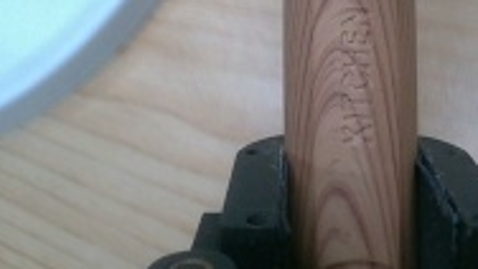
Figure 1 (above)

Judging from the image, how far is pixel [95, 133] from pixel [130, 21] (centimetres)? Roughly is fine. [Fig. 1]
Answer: 4 cm
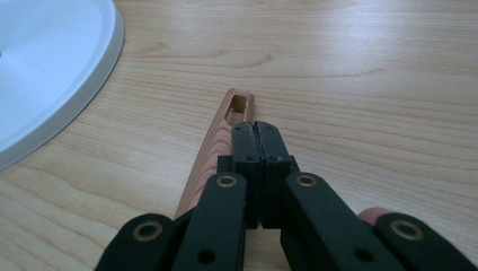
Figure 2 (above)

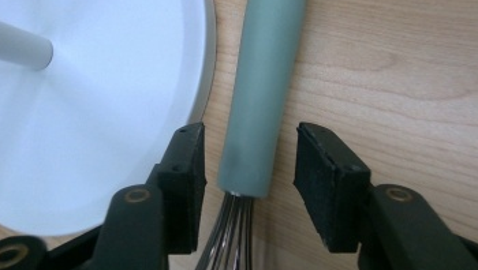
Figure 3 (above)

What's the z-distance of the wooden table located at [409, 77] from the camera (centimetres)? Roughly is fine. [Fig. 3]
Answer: 12 cm
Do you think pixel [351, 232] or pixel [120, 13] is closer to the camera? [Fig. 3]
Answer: pixel [351, 232]
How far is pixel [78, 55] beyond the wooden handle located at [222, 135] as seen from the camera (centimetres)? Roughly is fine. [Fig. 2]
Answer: 7 cm
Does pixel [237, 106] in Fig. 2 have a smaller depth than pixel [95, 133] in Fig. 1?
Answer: yes
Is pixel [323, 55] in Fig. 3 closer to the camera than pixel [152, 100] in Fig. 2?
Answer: yes
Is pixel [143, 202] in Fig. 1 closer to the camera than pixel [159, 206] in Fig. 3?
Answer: no
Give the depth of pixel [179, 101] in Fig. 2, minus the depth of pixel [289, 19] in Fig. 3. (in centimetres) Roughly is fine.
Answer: 3 cm
